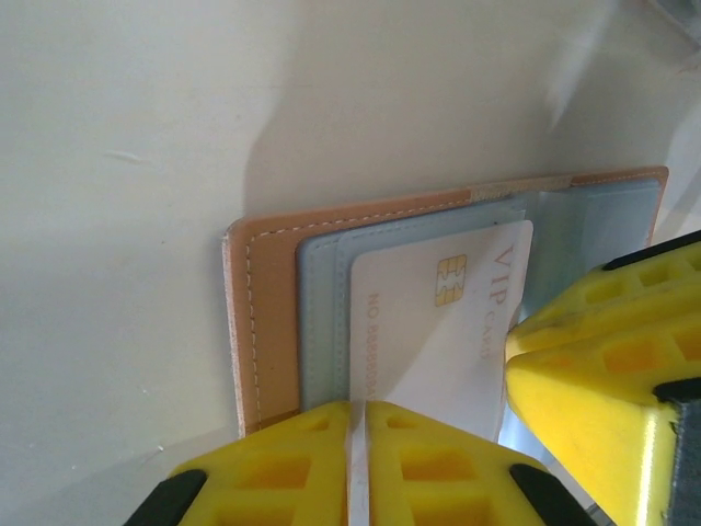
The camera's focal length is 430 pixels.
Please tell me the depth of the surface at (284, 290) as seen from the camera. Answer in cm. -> 8.0 cm
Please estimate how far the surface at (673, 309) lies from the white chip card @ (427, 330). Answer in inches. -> 2.2 in
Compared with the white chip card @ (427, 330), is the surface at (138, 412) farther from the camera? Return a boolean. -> false
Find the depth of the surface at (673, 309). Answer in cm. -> 9.7 cm
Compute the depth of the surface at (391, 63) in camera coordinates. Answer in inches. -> 3.3 in
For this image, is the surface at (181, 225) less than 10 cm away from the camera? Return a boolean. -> true
